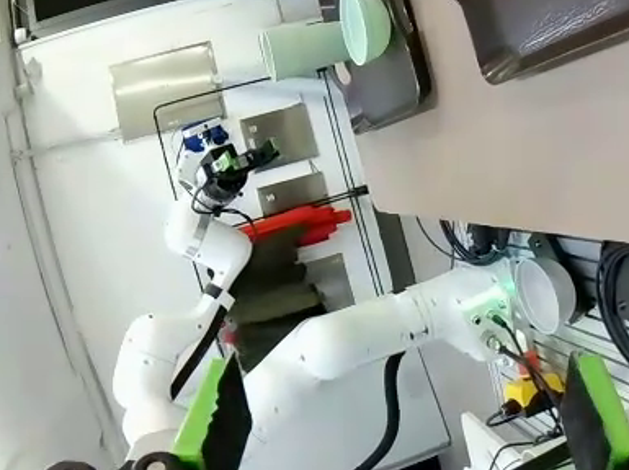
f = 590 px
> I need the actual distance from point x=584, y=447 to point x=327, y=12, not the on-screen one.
Around 1085 millimeters.
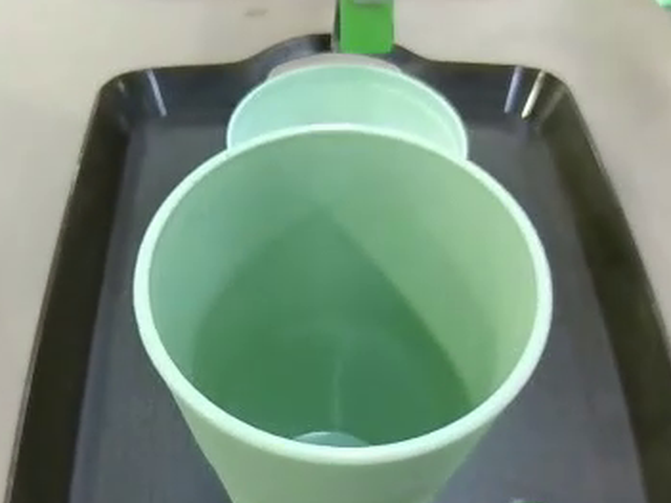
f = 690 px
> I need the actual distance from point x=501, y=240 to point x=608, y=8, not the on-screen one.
Around 467 millimeters.
